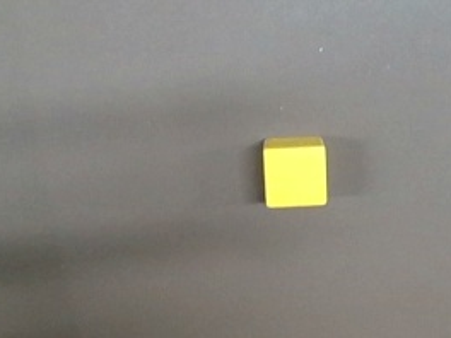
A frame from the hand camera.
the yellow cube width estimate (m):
0.050
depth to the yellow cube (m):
0.541
